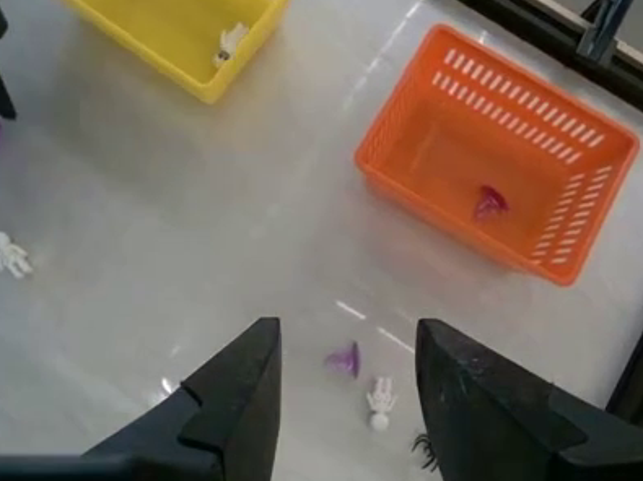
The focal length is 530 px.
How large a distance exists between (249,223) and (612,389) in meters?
0.278

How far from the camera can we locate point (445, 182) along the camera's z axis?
380 millimetres

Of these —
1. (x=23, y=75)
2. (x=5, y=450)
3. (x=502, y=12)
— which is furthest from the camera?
(x=502, y=12)

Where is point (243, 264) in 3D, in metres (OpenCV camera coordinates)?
(-0.053, 0.016, 0.360)

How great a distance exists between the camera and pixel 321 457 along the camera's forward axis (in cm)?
34.1

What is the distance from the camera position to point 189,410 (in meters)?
0.067

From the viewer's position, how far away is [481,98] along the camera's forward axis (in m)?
0.374

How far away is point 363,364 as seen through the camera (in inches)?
13.94

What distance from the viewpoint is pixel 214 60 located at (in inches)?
14.69

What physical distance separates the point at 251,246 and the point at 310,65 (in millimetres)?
140

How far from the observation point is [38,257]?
348 mm

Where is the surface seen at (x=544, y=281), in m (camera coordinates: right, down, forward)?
(0.157, 0.029, 0.376)

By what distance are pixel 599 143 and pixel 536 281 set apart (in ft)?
0.331

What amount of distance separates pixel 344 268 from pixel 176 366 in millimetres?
129

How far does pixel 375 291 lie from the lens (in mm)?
364

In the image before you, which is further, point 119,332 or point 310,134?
point 310,134

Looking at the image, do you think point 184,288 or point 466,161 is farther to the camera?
point 466,161

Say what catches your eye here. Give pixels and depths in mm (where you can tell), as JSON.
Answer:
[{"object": "orange basket", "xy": [500, 148], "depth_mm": 390}, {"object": "purple trinket", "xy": [341, 359], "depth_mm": 353}, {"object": "white trinket", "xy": [228, 41]}]
